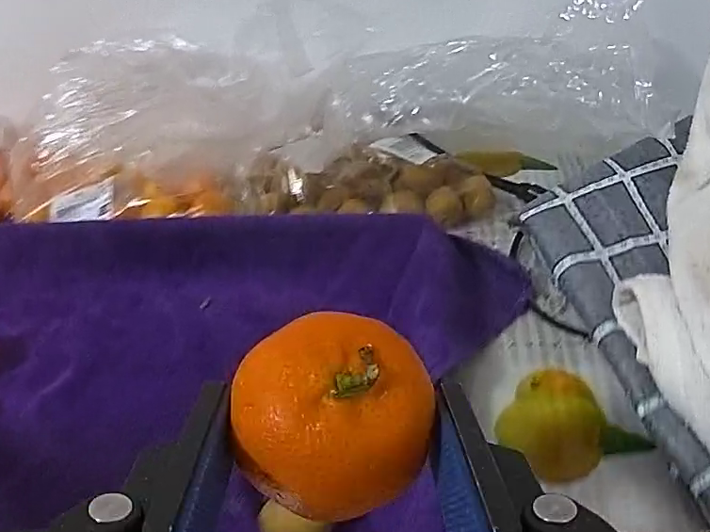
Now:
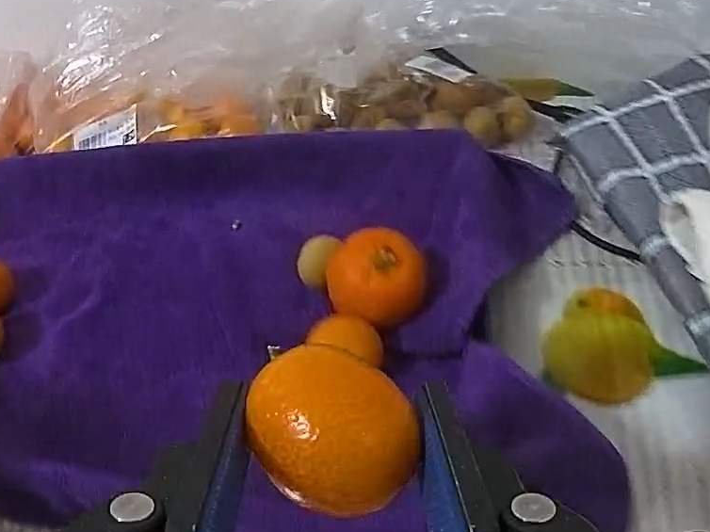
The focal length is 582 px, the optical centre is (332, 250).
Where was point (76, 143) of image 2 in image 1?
[54, 214]
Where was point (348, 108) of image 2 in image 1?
[315, 189]
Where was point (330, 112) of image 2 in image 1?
[298, 192]
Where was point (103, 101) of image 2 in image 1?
[80, 173]
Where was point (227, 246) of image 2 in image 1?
[197, 324]
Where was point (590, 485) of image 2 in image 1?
out of view
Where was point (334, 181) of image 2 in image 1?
[300, 263]
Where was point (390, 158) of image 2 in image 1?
[353, 242]
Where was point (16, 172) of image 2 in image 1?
out of view
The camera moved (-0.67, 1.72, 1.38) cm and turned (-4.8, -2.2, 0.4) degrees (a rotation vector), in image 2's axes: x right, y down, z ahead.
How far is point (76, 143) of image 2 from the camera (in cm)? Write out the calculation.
In image 1: (54, 214)
Lens distortion: too large to triangulate
Depth by eye ≈ 37.1 cm
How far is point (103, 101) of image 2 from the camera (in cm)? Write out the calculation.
In image 1: (80, 173)
Lens distortion: too large to triangulate
Depth by eye ≈ 37.3 cm
